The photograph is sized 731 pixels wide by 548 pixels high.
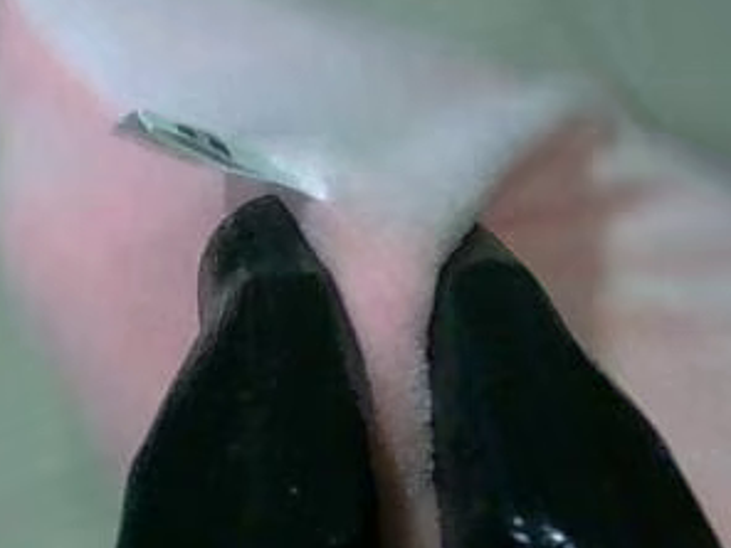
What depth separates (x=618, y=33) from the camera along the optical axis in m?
0.771

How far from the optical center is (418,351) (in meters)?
0.075

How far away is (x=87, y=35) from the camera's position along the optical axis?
0.147 m

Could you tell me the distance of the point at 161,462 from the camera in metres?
0.064

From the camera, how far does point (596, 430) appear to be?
67 millimetres

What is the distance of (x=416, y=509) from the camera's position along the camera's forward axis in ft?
0.236

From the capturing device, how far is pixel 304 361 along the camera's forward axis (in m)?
0.067

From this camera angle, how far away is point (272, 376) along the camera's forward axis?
65 mm

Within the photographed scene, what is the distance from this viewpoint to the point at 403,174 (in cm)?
8.8
